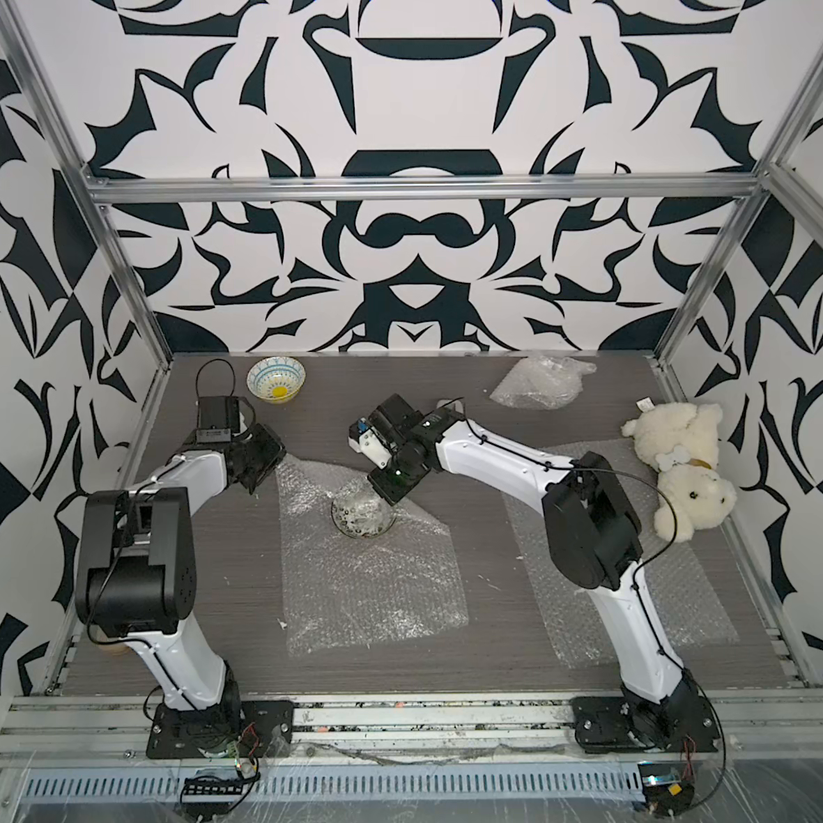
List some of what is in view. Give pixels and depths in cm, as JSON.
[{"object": "yellow centre patterned bowl", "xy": [277, 379], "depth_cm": 116.0}]
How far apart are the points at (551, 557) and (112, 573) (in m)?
0.46
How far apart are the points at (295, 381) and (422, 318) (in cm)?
31.8
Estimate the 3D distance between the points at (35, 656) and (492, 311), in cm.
105.5
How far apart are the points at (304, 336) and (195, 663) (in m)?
0.80
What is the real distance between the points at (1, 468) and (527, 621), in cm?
83.2
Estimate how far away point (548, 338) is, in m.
1.25
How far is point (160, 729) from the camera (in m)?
0.75
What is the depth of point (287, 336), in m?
1.24
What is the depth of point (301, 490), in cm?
97.6
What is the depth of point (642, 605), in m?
0.61
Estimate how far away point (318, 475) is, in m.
0.96
